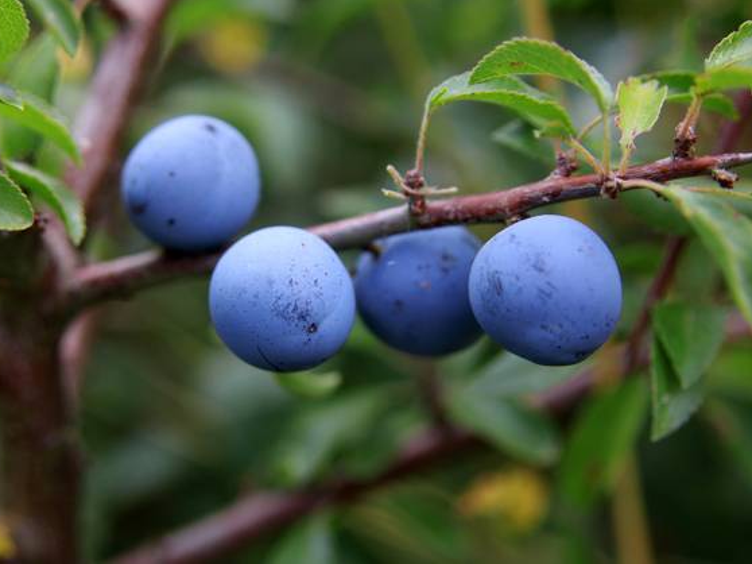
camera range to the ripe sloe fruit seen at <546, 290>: 12 cm.
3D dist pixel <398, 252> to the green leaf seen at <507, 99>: 2 cm.
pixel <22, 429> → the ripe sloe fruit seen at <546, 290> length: 6 cm.
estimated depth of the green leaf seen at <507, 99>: 12 cm.
